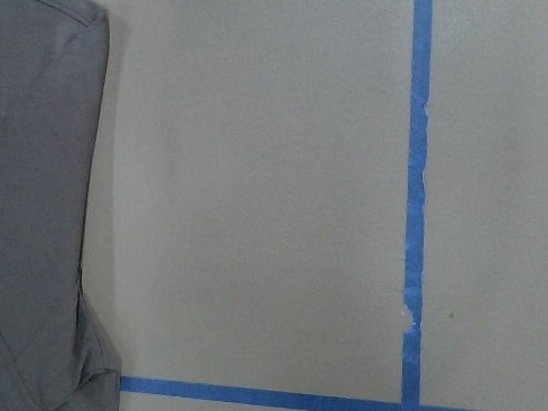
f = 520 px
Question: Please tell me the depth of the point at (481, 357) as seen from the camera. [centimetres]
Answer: 29.8 cm

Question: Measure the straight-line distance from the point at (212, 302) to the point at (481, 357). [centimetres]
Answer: 15.6 cm

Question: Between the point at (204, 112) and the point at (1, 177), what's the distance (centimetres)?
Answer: 14.5 cm

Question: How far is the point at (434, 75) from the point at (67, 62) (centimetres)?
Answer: 22.9 cm

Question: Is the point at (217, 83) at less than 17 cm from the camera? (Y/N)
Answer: N

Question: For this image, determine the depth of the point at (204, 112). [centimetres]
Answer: 32.0 cm

